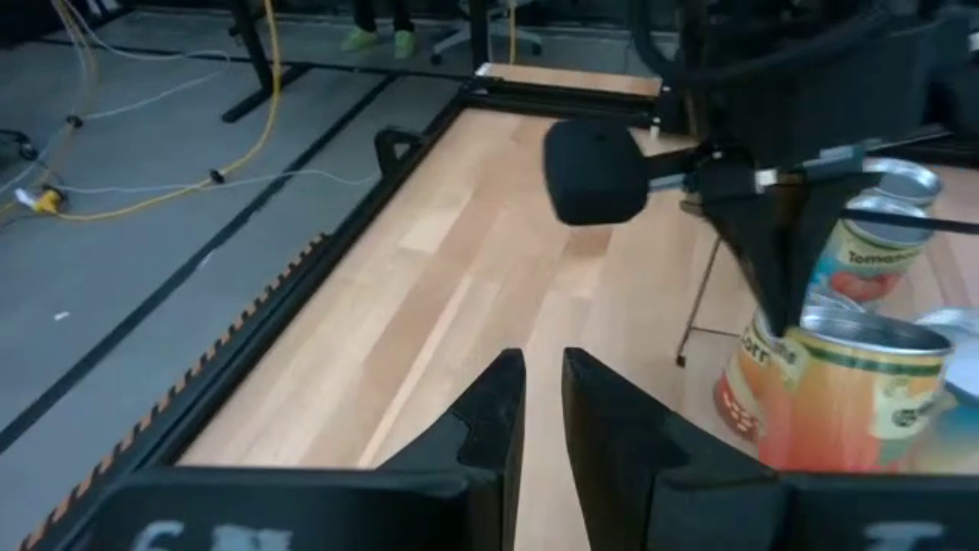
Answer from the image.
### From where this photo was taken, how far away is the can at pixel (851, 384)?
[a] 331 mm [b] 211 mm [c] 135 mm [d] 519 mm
[b] 211 mm

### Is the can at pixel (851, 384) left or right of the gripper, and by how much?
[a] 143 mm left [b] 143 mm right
[b] 143 mm right

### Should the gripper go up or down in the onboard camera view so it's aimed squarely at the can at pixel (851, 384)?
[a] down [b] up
[a] down

